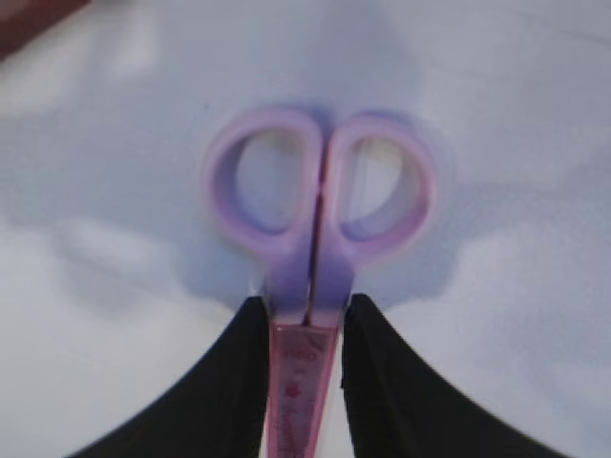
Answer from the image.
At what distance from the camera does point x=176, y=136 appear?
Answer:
Maybe 4.1 in.
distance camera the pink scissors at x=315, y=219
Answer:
Estimated at 4.3 in.
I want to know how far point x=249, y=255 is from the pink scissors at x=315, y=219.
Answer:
It comes to 0.8 in.
